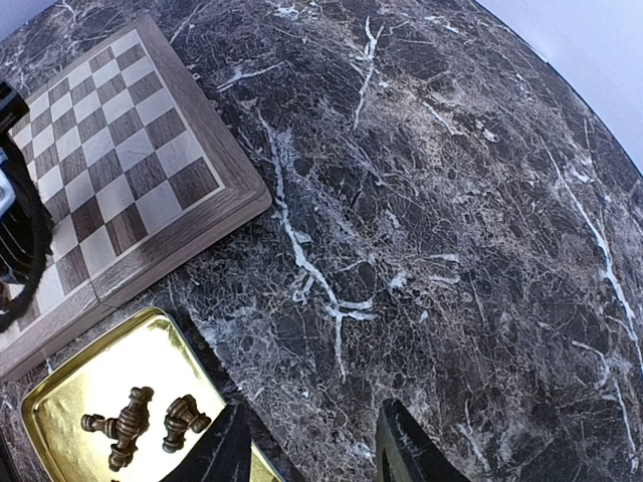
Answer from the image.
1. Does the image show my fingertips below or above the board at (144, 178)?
below
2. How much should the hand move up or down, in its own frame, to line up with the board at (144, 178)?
up 0.030 m
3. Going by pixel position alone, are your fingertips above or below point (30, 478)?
above
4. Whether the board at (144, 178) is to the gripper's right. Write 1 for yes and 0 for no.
0
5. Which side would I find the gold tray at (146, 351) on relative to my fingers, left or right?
left
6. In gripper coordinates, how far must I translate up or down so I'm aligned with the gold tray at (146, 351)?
down 0.079 m
